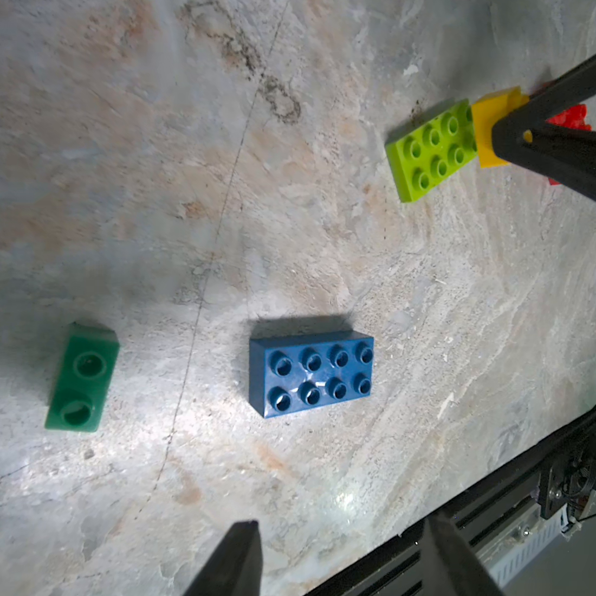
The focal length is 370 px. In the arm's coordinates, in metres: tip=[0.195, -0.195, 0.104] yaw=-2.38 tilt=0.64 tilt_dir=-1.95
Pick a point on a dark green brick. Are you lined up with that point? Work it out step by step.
Dark green brick: at (84, 376)
Spot straight below the gripper: (224, 406)
Error right in the image ≈ -0.052 m
Error up in the image ≈ 0.031 m
Image right, in the arm's axes = (cos(yaw), sin(yaw)) = (cos(-2.38), sin(-2.38)) = (-0.724, -0.690)
Image up, in the arm's axes = (-sin(yaw), cos(yaw)) = (0.690, -0.724)
Move = error right * image right + error up * image up = -0.052 * (-0.724, -0.690) + 0.031 * (0.690, -0.724) = (0.059, 0.013) m
Goal = tip + move = (0.195, -0.195) + (0.059, 0.013) = (0.254, -0.182) m
Distance to move = sqrt(0.059^2 + 0.013^2) = 0.060 m
Lined up (within 0.02 m)? 0.060 >= 0.02, so no
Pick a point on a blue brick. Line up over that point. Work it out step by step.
Blue brick: at (311, 373)
Spot straight below the gripper: (224, 406)
Error right in the image ≈ 0.036 m
Error up in the image ≈ 0.014 m
Image right, in the arm's axes = (cos(yaw), sin(yaw)) = (cos(-2.38), sin(-2.38)) = (-0.724, -0.690)
Image up, in the arm's axes = (-sin(yaw), cos(yaw)) = (0.690, -0.724)
Move = error right * image right + error up * image up = 0.036 * (-0.724, -0.690) + 0.014 * (0.690, -0.724) = (-0.016, -0.035) m
Goal = tip + move = (0.195, -0.195) + (-0.016, -0.035) = (0.179, -0.230) m
Distance to move = sqrt((-0.016)^2 + (-0.035)^2) = 0.038 m
Lined up before moving (within 0.02 m)? 0.038 >= 0.02, so no
